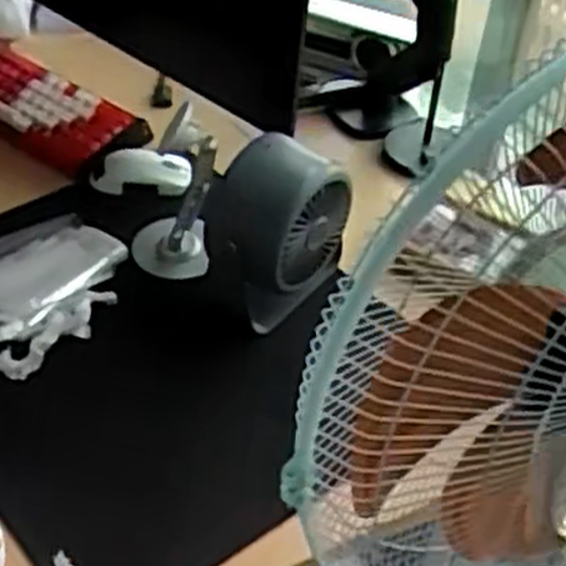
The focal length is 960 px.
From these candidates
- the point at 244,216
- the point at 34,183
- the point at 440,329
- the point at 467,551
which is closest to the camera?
the point at 440,329

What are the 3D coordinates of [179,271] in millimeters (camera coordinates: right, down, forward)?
(-104, -11, 960)

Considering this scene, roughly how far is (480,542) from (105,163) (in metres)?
0.527

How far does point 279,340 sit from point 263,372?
0.131ft

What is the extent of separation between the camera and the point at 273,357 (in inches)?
35.32

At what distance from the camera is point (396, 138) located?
1092mm

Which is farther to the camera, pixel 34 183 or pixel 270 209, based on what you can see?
pixel 34 183

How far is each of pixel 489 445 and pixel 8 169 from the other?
0.632 meters

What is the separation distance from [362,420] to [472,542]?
29.1 cm

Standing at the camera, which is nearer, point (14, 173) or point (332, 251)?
point (332, 251)

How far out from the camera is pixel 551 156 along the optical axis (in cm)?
50.0

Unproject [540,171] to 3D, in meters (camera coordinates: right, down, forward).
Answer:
(0.134, -0.058, 0.505)

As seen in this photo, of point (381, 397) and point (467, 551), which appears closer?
point (381, 397)

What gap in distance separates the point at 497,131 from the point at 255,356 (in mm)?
446

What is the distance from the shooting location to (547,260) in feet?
2.183

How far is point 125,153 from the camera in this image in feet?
3.246

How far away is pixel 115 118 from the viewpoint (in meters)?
1.045

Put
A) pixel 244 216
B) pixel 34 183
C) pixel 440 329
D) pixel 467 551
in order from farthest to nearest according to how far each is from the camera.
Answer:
pixel 34 183
pixel 244 216
pixel 467 551
pixel 440 329

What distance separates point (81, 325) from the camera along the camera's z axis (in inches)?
34.15

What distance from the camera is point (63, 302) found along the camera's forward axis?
86.7cm

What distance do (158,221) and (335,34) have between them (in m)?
0.351

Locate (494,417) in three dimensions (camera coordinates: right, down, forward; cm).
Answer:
(13.6, 8.7, 62.5)

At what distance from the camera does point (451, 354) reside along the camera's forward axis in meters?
0.505
